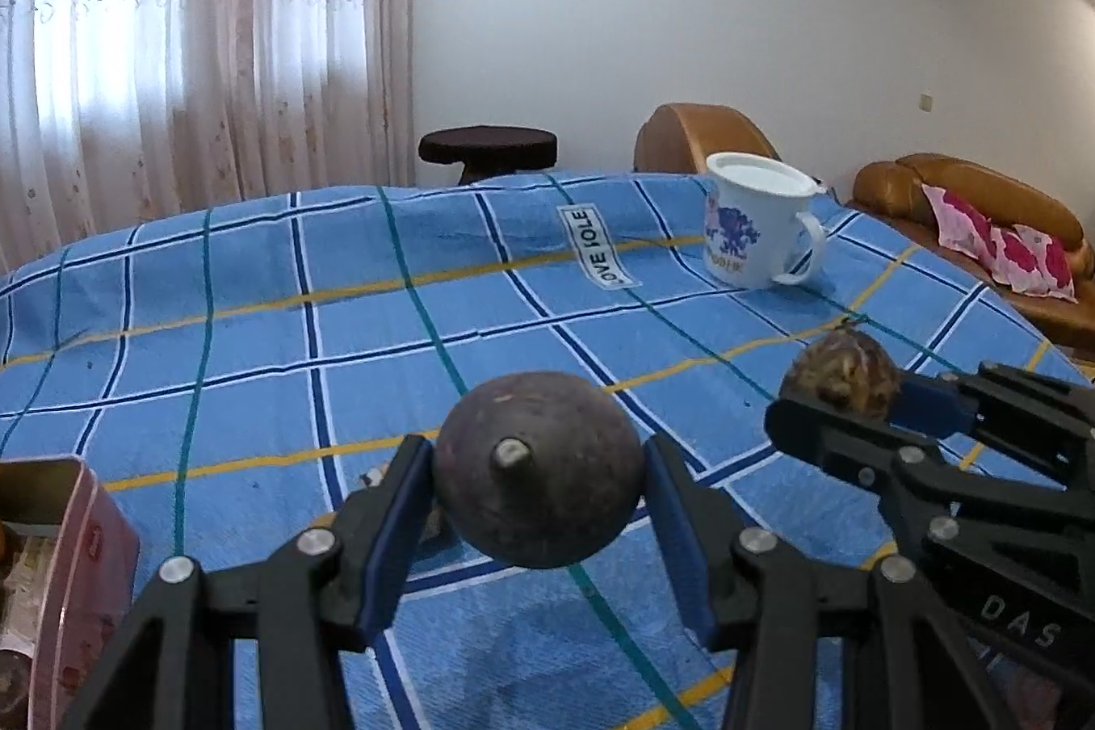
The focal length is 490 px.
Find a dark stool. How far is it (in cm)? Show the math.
Location: (488, 148)
Edges: (423, 161), (557, 144)
Span in the image = sqrt((557 - 423)**2 + (161 - 144)**2) = 135 px
Actual span ~ 56.9 cm
Depth = focal length * actual span / span in the image = 490 * 56.9 / 135 = 206.5 cm
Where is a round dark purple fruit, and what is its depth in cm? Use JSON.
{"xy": [540, 467], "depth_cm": 9.5}
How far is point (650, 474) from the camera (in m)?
0.11
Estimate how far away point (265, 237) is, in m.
0.34
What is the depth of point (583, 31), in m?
2.12
